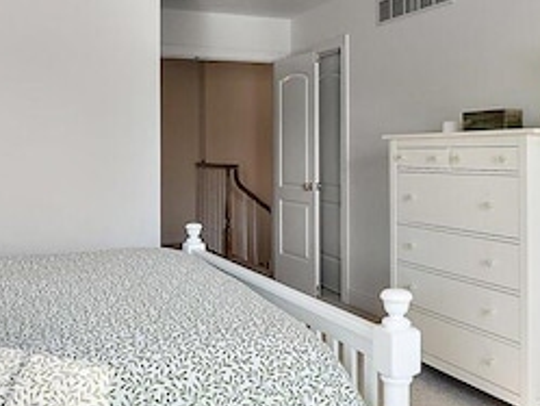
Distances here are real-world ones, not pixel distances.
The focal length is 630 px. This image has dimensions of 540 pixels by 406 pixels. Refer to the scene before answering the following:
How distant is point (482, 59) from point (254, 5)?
2.32m

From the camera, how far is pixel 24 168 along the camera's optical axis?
358cm

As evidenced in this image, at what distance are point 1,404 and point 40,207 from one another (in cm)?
242

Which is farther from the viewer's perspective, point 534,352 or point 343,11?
point 343,11

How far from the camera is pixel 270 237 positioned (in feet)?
22.8

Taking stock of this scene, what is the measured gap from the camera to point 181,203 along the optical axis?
7.43m

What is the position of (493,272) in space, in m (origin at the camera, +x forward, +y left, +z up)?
(3.08, -1.06, -0.32)

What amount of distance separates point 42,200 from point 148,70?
3.27 feet

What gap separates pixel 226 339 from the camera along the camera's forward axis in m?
1.57

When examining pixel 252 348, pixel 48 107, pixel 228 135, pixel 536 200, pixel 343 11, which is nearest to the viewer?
pixel 252 348

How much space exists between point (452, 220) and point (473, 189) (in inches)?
8.8

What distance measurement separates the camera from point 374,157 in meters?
4.92

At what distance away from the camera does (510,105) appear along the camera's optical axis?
11.8 ft

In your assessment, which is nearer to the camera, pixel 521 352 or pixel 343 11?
pixel 521 352

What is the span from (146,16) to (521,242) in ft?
8.08

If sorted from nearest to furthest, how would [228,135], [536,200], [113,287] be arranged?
[113,287]
[536,200]
[228,135]

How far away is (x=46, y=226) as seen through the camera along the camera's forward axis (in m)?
3.64

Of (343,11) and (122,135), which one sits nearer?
(122,135)

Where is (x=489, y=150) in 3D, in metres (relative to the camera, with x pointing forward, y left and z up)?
(3.06, -1.05, 0.26)

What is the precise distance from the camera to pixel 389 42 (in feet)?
15.1

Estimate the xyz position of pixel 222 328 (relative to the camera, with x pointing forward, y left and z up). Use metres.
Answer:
(1.64, 0.12, -0.31)

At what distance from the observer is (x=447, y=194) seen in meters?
3.33

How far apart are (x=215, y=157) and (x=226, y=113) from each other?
0.55 meters
